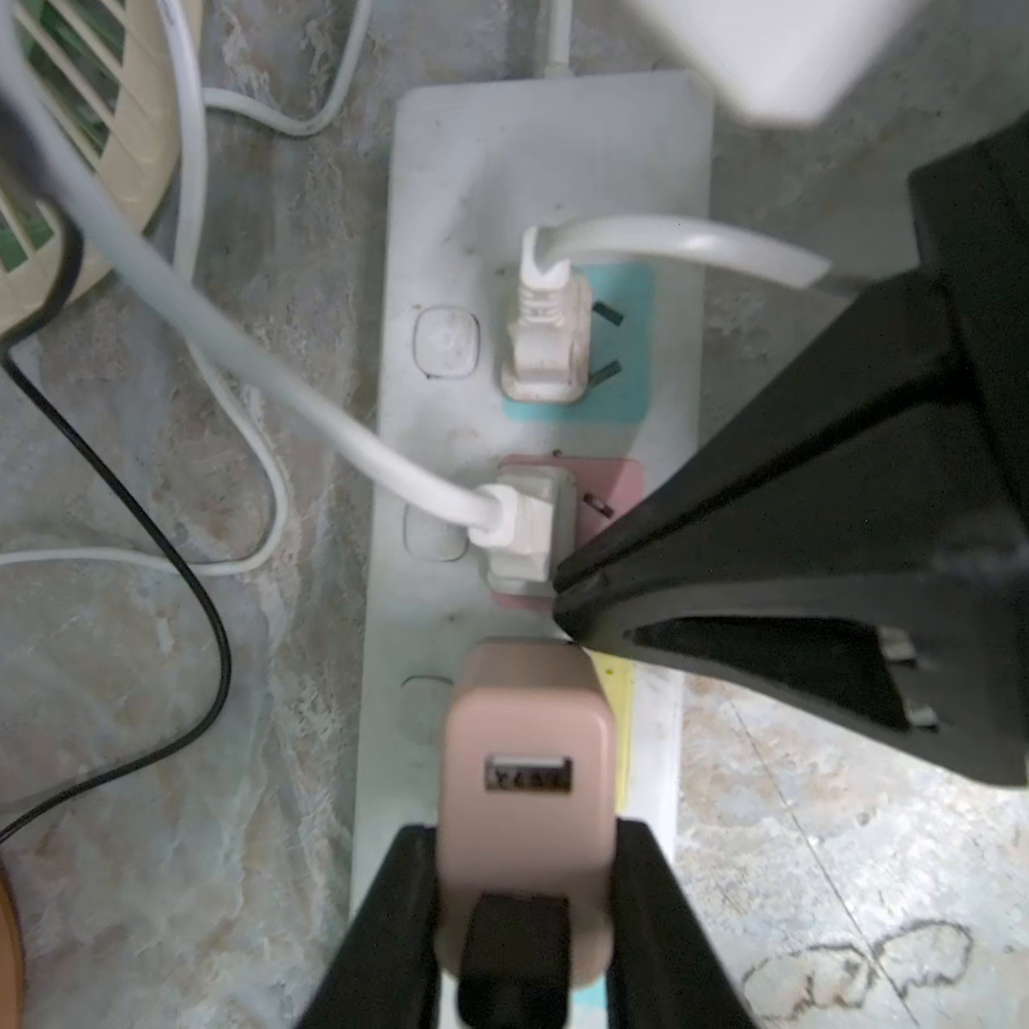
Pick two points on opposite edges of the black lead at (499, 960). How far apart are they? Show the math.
Real size ≈ 1.3 cm
Edge pixels: (461, 960), (570, 962)
Apparent size = √((570 - 461)² + (962 - 960)²) = 109 px
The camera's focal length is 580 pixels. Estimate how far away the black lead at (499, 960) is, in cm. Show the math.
Distance = focal length · real size / apparent size = 580 · 1.3 / 109 = 6.9 cm
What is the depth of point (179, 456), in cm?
18.2
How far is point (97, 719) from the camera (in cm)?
18.7
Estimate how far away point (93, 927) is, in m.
0.187
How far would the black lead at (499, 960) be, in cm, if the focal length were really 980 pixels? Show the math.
Distance = focal length · real size / apparent size = 980 · 1.3 / 109 = 11.7 cm
